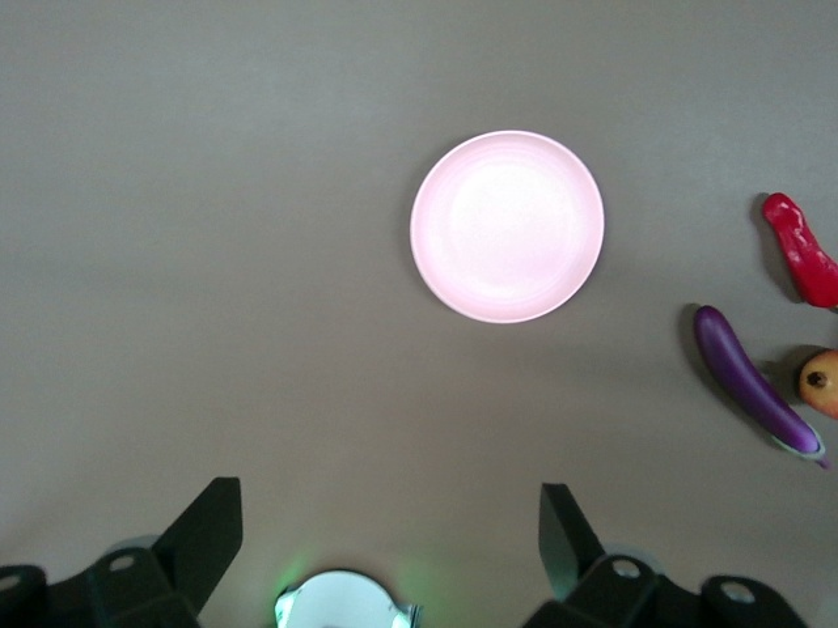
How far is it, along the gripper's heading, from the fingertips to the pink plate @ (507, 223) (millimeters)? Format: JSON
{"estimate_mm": 394}
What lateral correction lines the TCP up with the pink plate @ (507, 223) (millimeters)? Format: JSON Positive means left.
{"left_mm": -100}
